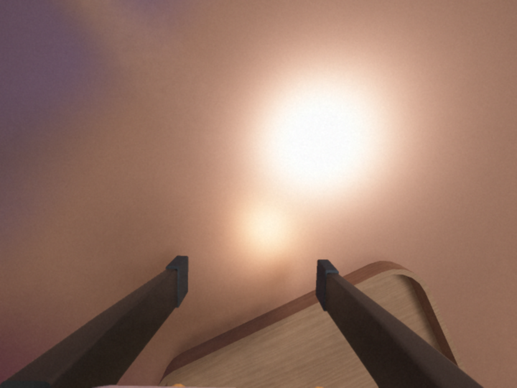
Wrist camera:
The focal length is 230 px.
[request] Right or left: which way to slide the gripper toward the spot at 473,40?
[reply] Right
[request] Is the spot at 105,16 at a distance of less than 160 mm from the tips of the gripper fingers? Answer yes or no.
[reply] No
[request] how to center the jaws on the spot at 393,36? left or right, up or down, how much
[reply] Right by 133 mm; up by 202 mm
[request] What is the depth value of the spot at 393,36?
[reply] Roughly 219 mm
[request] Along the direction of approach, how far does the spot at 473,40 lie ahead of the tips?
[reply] Roughly 68 mm
